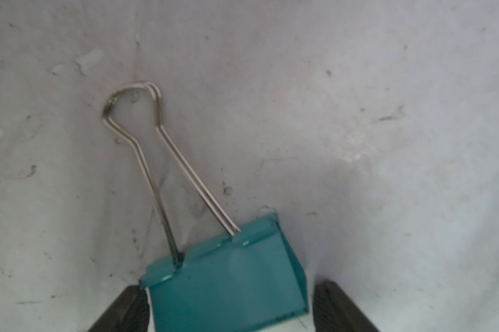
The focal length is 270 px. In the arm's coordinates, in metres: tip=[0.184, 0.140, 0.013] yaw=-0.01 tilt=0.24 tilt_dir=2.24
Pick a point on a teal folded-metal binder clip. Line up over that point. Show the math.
Teal folded-metal binder clip: pixel (222, 309)
Going straight down, the gripper lands at: (229, 298)
Offset right in the image ≈ -0.001 m
Offset up in the image ≈ 0.005 m (measured parallel to the ground, though from here the point appears below the landing spot)
Image right, in the arm's axes = (cos(yaw), sin(yaw)) = (cos(-0.01), sin(-0.01)) = (1.000, -0.010)
Image up, in the arm's axes = (-sin(yaw), cos(yaw)) = (0.010, 1.000)
Move = offset right · image right + offset up · image up = -0.001 · (1.000, -0.010) + 0.005 · (0.010, 1.000) = (-0.001, 0.005) m
Target = tip + move = (0.184, 0.140) + (-0.001, 0.005) = (0.183, 0.145) m
Length of the move = √((-0.001)² + 0.005²) = 0.005 m
Lined up already (within 0.02 m)? 0.005 < 0.02, so yes
